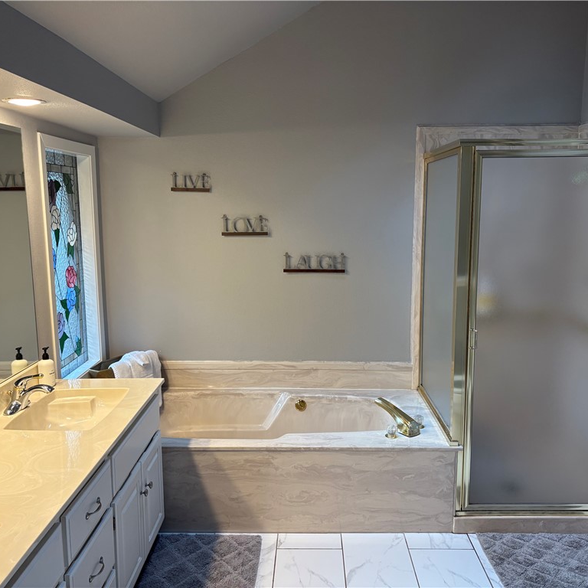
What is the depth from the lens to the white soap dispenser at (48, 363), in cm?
265.6
